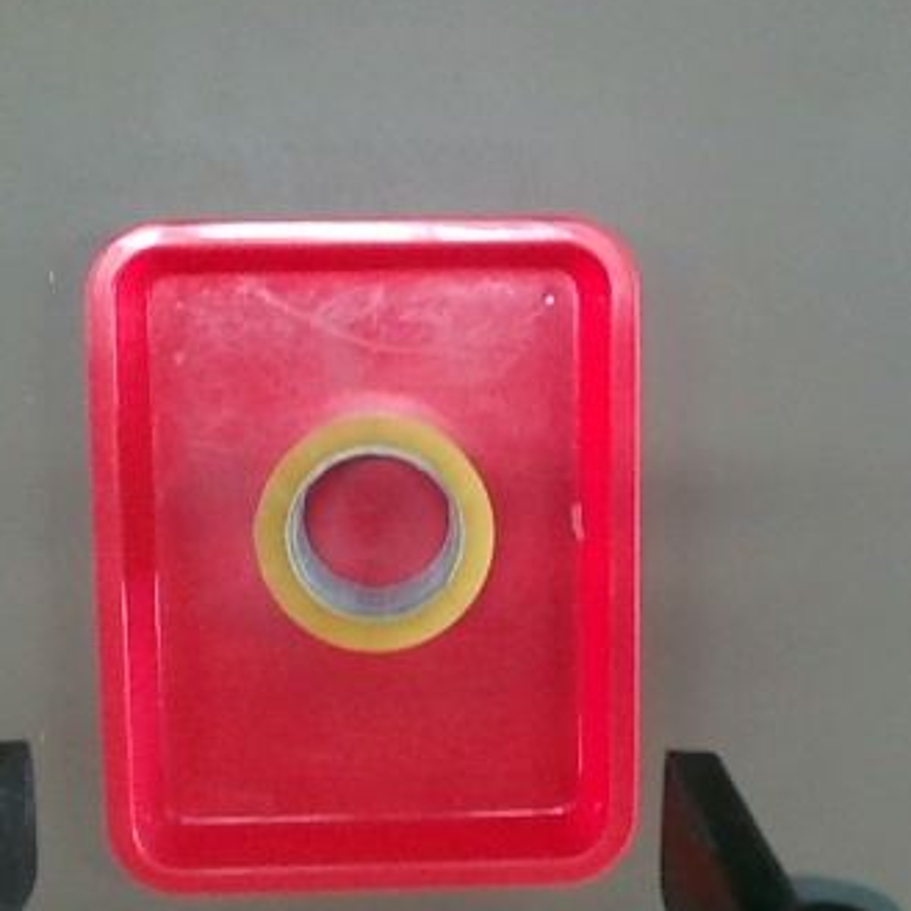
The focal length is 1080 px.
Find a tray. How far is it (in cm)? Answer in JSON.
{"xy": [366, 837], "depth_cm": 54.9}
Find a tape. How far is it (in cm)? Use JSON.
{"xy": [375, 533], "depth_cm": 55.1}
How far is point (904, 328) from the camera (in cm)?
55.3
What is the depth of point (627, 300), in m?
0.521
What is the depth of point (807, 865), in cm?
57.1
